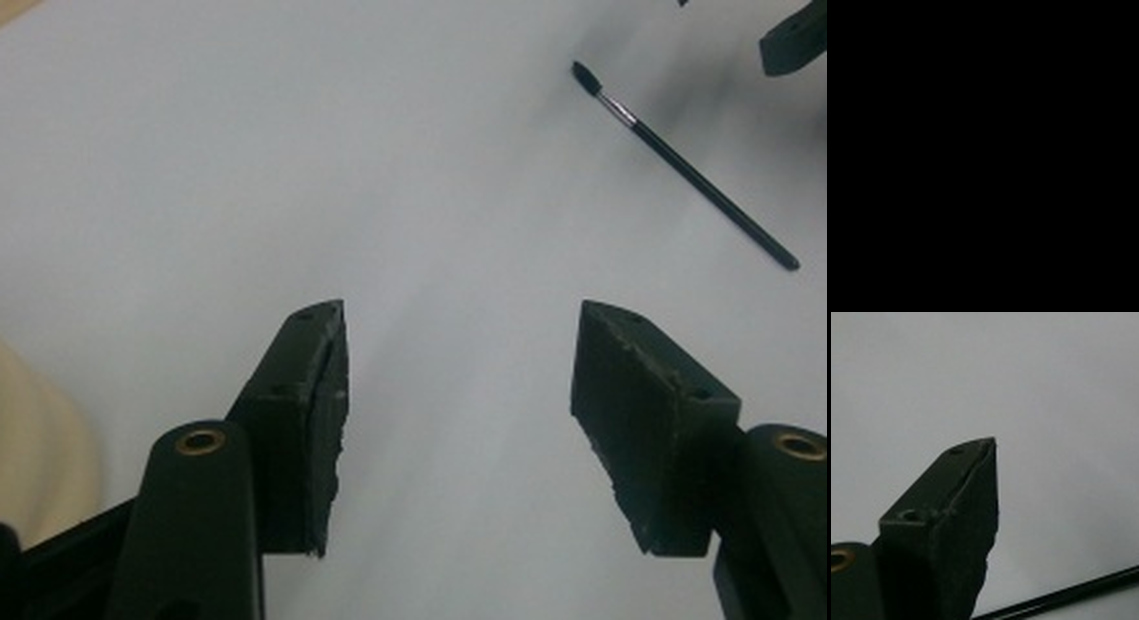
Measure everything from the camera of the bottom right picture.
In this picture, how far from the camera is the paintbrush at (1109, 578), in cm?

Roughly 15.8 centimeters.

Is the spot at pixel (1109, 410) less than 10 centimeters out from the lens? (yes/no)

No

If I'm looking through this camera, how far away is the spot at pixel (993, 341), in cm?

Looks like 23.5 centimeters.

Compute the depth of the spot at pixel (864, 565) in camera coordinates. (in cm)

Estimated at 7.3 centimeters.

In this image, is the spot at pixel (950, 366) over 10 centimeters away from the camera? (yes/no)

Yes

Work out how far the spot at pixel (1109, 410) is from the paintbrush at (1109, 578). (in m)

They're about 0.074 meters apart.

